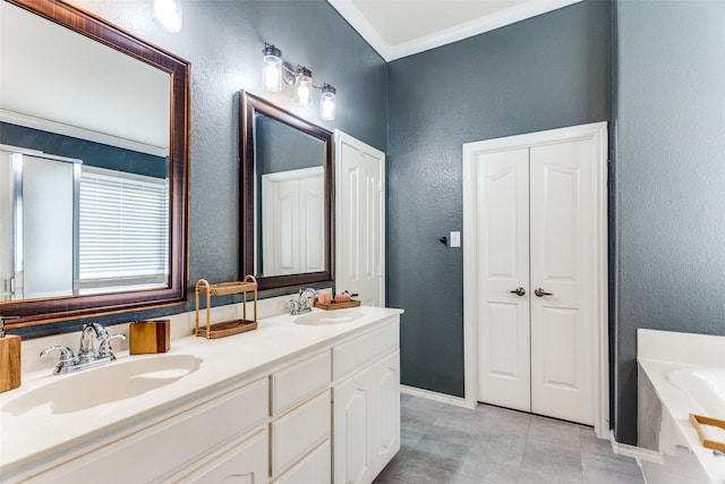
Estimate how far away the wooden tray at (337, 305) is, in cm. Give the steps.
Endpoints: (314, 306), (361, 303)
True span ≈ 28.0 cm
Span in pixels = √((361 - 314)² + (306 - 303)²) = 47 px
Focal length ≈ 370 px
Depth = focal length · true span / span in pixels = 370 · 28.0 / 47 = 220.4 cm
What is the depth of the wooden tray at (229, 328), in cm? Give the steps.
Endpoints: (195, 335), (257, 322)
True span ≈ 27.0 cm
Span in pixels = √((257 - 195)² + (335 - 322)²) = 63 px
Depth = focal length · true span / span in pixels = 370 · 27.0 / 63 = 158.6 cm
